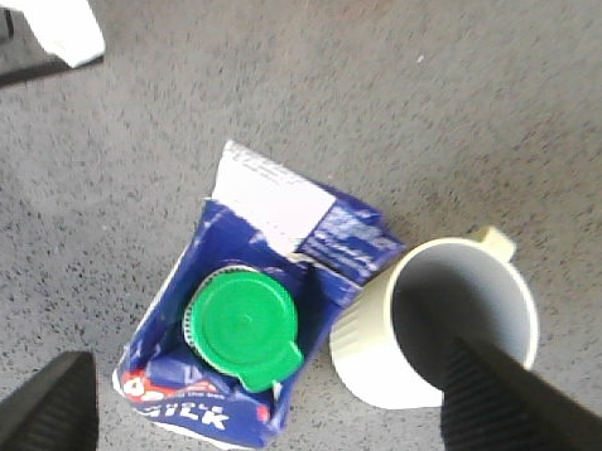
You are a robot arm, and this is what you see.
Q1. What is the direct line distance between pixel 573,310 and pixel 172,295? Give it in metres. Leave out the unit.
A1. 0.338

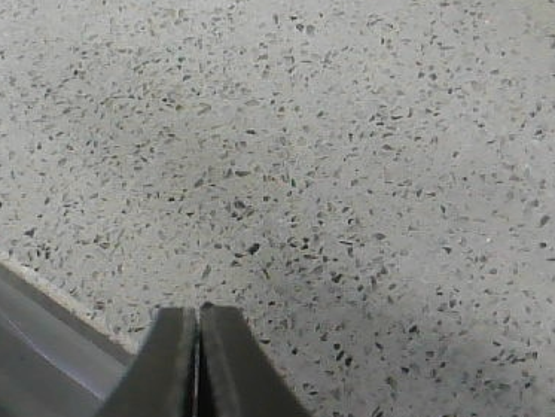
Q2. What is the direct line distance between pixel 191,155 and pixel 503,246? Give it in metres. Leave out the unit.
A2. 0.092

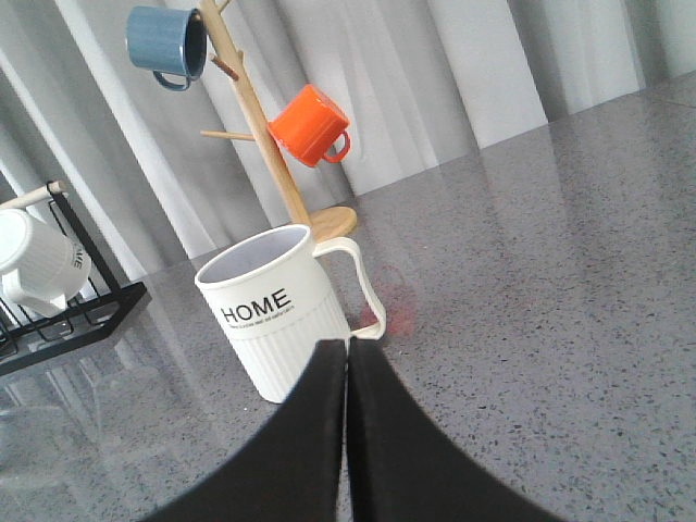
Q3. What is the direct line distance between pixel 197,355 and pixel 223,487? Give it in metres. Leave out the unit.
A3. 0.437

